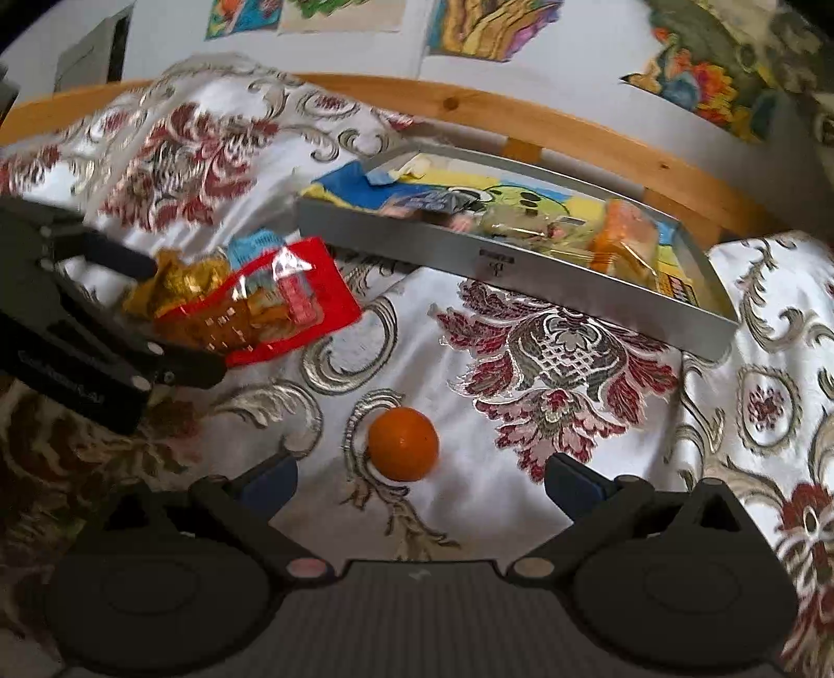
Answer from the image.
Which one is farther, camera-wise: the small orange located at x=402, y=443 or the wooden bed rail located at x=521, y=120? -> the wooden bed rail
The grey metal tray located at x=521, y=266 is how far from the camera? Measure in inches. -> roughly 9.5 inches
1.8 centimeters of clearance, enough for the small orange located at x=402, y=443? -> no
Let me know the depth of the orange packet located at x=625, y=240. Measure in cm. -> roughly 23.9 centimeters
